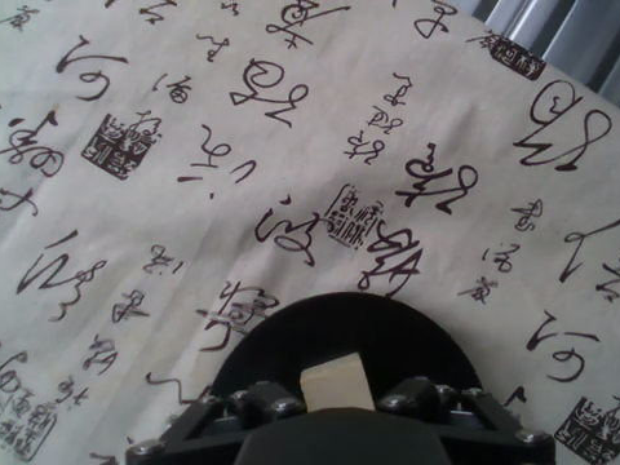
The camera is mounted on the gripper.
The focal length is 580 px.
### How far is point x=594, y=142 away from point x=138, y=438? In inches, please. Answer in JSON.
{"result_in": 11.5}

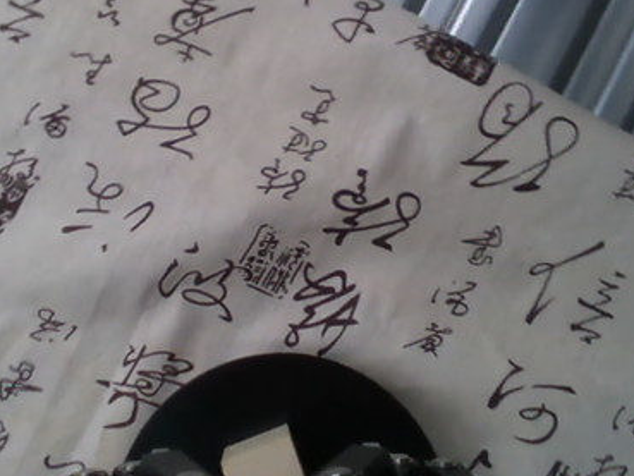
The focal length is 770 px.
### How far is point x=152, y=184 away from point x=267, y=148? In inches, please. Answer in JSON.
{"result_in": 2.2}

